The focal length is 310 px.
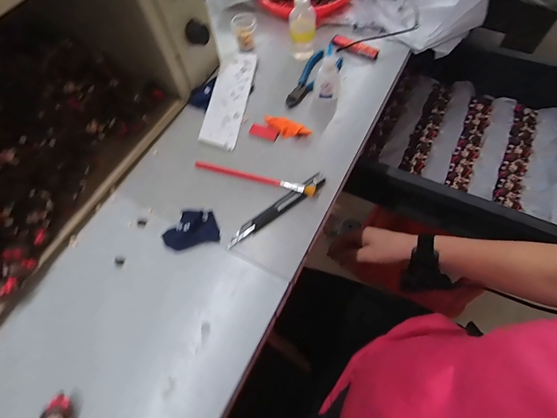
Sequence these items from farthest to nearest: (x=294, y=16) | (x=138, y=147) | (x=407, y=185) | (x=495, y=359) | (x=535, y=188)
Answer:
(x=535, y=188)
(x=407, y=185)
(x=294, y=16)
(x=138, y=147)
(x=495, y=359)

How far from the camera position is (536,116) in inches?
27.79

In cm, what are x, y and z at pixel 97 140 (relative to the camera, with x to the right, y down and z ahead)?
(-24.9, -9.5, 42.7)

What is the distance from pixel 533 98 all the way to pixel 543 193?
0.826 feet

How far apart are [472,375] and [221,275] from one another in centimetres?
24.8

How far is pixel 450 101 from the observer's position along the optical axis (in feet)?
2.404

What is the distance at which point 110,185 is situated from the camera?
1.349ft

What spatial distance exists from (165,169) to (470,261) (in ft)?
1.418

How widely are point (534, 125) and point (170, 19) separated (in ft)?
2.554

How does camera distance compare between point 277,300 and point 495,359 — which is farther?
point 277,300

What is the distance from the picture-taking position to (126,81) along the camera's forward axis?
46.4 centimetres

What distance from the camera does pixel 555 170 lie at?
2.096 feet

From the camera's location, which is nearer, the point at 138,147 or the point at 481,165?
the point at 138,147

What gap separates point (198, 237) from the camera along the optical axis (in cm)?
37.5

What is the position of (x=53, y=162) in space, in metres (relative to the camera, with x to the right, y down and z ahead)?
(-0.287, -0.059, 0.395)

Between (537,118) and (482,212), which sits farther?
(537,118)

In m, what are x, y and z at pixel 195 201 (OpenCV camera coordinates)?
(-0.107, -0.010, 0.398)

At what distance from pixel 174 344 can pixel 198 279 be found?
70 millimetres

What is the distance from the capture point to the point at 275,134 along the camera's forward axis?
43.7cm

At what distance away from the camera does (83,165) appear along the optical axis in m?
0.406

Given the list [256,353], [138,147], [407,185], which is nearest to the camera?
[256,353]

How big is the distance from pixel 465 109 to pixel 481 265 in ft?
1.527

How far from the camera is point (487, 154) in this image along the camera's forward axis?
0.663 meters
